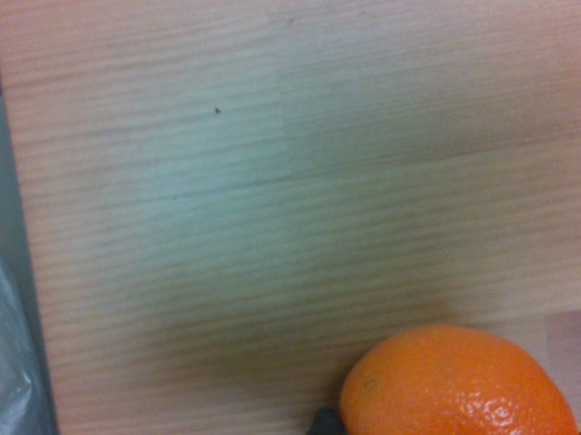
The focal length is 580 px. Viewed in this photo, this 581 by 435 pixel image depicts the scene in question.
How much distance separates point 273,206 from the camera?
0.14 meters

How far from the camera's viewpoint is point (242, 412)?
0.477ft

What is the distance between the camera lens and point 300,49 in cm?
14.5

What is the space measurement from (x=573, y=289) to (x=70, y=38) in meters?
0.14

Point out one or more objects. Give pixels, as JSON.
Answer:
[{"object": "tangerine", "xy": [459, 389]}]

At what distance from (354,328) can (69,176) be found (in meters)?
0.08

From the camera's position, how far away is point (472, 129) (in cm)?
14.6

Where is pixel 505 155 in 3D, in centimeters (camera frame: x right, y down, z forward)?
(5.3, -1.5, 14.6)

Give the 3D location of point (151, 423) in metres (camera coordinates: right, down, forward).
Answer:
(-0.034, 0.051, 0.145)

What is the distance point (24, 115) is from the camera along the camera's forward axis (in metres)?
0.14

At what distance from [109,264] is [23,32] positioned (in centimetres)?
5.9

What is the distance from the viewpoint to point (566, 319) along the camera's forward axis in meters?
0.14

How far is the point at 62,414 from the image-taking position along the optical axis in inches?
5.71

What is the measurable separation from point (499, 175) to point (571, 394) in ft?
0.19

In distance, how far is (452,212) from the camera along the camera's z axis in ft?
0.47
